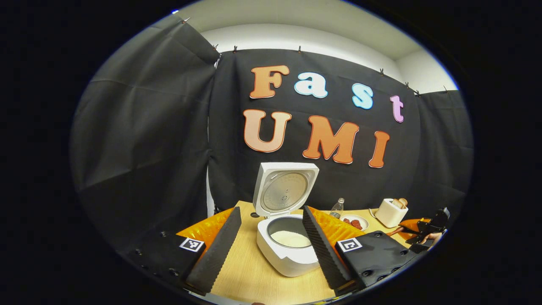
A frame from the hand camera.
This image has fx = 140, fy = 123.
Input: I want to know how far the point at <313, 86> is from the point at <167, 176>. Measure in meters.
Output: 1.087 meters
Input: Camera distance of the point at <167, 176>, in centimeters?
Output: 56.1 centimeters
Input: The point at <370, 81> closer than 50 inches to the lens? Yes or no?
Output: Yes
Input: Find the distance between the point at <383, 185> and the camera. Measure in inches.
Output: 31.0 inches
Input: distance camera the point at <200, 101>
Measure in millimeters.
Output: 767 millimeters
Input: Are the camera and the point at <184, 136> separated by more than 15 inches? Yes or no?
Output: Yes
